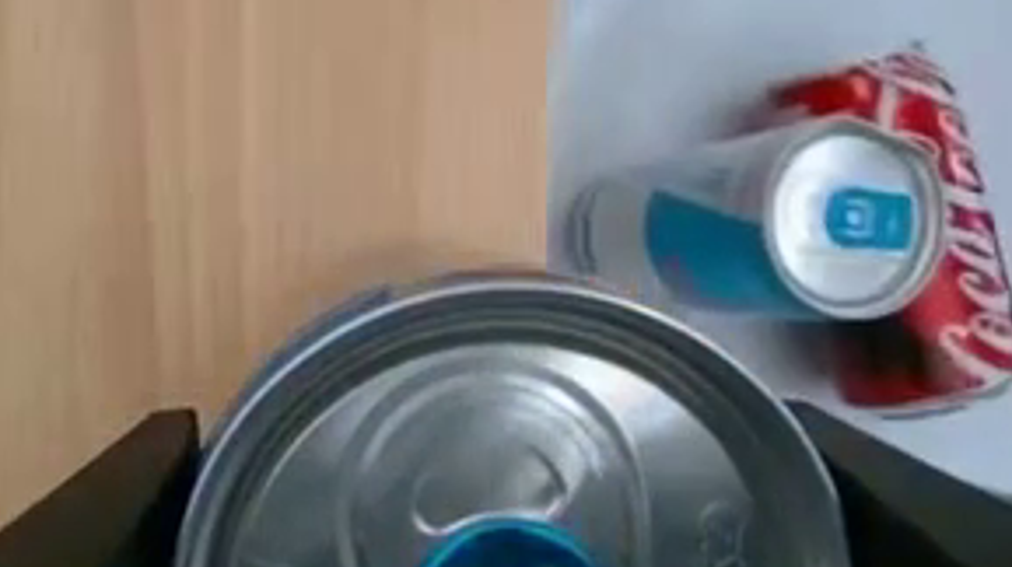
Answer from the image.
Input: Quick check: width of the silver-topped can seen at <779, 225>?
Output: 4.8 centimeters
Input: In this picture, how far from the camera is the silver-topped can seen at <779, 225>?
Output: 28.6 centimeters
